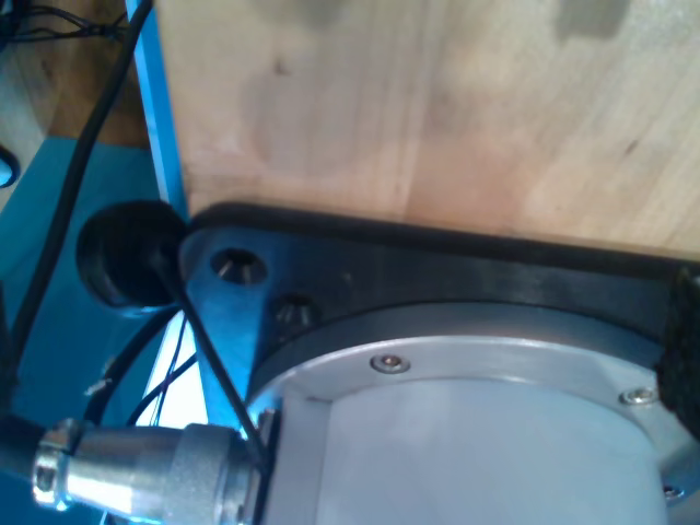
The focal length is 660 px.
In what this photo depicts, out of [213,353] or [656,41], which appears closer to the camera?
[656,41]

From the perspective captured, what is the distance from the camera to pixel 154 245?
13.7cm

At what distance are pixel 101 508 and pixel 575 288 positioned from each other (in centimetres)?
11.1

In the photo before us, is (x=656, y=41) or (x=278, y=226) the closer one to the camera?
(x=656, y=41)

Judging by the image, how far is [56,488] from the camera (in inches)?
5.72

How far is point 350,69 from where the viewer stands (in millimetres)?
103

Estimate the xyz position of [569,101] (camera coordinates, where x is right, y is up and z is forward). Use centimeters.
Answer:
(3.4, 2.5, 10.2)

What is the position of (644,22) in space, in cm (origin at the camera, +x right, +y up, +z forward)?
(4.1, 3.3, 9.2)

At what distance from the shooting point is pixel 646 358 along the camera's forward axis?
0.135 m

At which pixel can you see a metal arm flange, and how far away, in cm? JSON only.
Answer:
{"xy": [458, 405], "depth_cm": 13.6}

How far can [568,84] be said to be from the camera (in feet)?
0.329

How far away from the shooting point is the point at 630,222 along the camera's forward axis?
119 millimetres

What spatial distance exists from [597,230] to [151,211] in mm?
89

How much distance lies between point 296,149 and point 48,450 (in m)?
0.088

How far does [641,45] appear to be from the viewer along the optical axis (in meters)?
0.094

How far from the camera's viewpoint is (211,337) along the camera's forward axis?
152 mm

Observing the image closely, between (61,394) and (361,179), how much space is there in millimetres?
881
